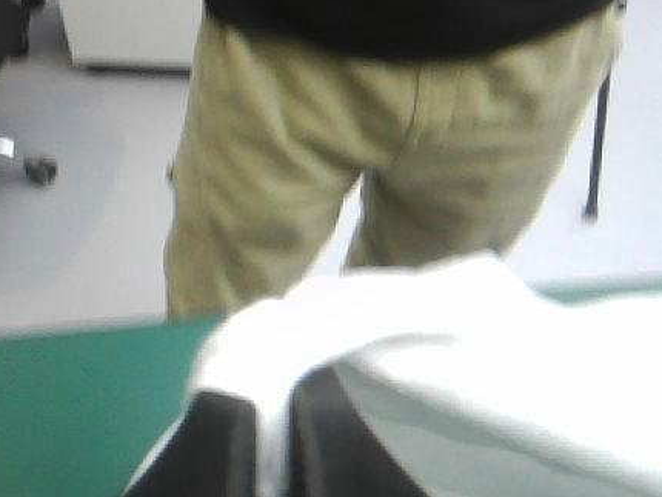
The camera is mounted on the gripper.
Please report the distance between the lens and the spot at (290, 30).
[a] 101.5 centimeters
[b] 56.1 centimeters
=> b
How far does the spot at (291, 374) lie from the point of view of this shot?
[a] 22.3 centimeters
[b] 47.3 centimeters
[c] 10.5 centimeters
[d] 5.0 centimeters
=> c
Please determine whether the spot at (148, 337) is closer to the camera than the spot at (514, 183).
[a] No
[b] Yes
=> b
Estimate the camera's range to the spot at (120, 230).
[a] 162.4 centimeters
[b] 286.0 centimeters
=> a
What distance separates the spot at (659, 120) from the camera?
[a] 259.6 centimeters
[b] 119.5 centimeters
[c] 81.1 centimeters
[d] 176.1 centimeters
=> d
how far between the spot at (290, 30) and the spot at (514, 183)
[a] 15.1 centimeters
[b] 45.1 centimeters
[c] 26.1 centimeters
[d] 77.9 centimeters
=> c
